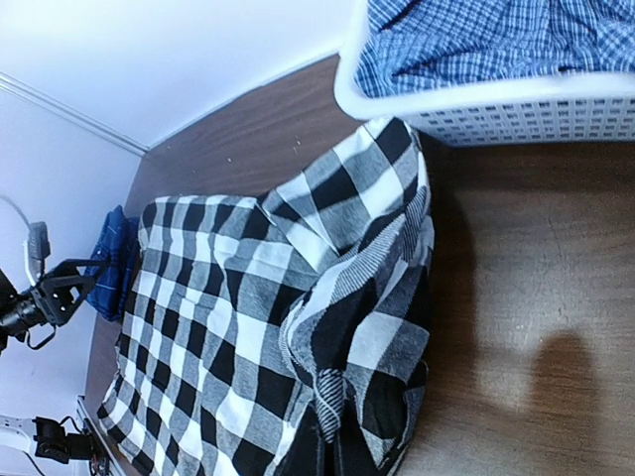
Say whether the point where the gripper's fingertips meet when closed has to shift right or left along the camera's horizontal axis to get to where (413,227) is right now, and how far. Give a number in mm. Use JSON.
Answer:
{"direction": "right", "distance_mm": 51}

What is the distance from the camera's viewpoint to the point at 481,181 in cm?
23.2

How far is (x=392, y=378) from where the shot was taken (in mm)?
187

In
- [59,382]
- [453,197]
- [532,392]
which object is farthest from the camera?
[59,382]

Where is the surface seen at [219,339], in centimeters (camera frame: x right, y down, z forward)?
(-11.2, 11.3, 34.5)

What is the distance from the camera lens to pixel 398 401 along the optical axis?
18.3 centimetres

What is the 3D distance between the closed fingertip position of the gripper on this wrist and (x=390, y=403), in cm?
10.8

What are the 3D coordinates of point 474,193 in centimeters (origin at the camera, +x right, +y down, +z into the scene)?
(11.4, -3.2, 23.3)

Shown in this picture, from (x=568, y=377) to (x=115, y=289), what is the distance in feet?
2.321

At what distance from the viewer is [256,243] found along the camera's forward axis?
13.28 inches

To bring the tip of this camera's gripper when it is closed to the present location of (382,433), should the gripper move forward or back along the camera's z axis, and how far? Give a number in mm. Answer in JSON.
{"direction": "forward", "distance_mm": 84}

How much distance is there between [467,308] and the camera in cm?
21.1

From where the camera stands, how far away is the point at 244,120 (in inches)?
19.41

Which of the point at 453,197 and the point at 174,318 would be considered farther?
the point at 174,318

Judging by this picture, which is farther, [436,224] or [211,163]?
[211,163]

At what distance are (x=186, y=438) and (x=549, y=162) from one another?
46.3 centimetres

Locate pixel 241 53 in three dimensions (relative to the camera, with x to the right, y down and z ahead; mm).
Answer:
(-129, -291, 472)

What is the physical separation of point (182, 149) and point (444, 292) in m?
0.588

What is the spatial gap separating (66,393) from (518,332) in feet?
3.377

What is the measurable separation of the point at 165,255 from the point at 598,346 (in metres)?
0.538

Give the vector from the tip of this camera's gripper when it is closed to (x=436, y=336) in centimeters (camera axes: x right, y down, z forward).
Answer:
(7.8, 1.6, 12.7)

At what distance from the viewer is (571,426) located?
0.461 feet

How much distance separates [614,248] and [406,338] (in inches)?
5.92

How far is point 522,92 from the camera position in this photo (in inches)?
4.86

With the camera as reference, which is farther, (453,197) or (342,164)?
(342,164)

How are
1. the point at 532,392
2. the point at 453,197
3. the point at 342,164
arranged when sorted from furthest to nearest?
the point at 342,164 → the point at 453,197 → the point at 532,392

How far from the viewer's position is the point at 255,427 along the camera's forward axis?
276 mm
